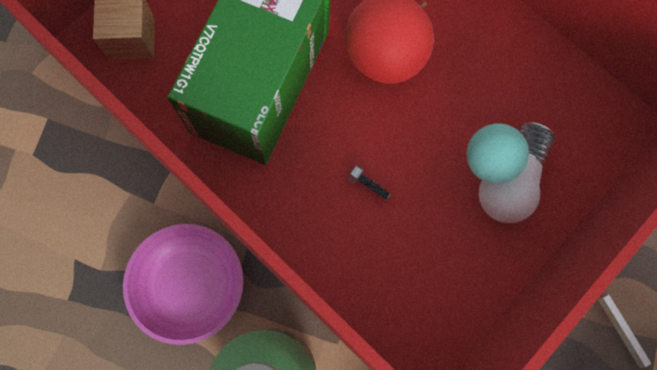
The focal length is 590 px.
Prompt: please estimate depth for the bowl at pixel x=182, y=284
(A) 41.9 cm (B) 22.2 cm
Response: (A) 41.9 cm

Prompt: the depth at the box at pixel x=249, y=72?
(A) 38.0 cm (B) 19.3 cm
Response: (A) 38.0 cm

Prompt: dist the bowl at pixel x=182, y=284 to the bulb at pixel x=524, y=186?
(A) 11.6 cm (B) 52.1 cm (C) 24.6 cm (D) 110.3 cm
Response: (C) 24.6 cm

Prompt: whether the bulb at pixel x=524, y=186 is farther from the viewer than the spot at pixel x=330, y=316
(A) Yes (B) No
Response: (A) Yes

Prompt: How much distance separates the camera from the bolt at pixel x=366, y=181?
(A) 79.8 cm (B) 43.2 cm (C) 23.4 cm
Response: (B) 43.2 cm

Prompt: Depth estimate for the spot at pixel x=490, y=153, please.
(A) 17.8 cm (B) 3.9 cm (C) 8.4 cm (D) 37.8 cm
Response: (D) 37.8 cm

